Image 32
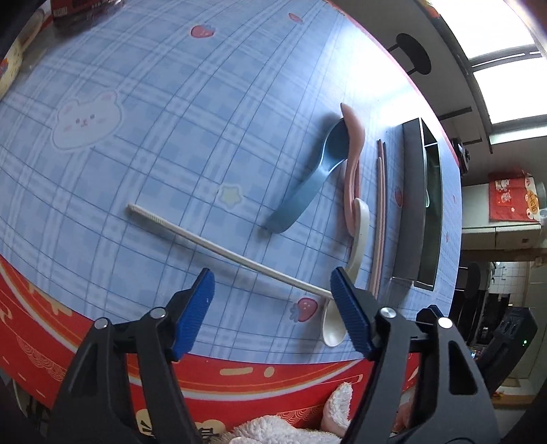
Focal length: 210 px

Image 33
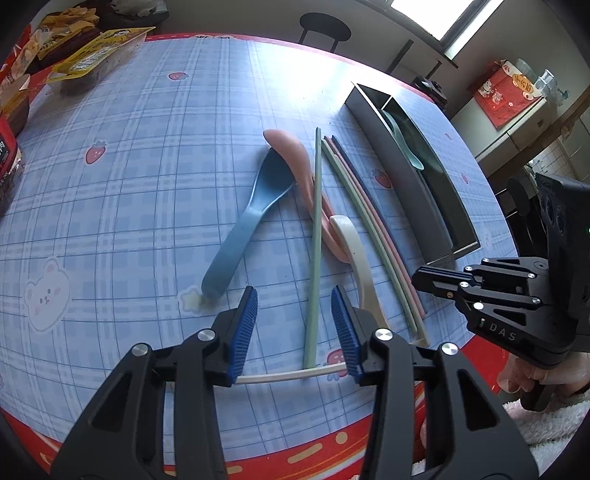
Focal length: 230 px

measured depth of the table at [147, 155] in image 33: 0.166 meters
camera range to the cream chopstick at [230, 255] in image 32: 0.144 meters
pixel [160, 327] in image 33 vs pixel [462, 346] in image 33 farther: pixel [462, 346] in image 33
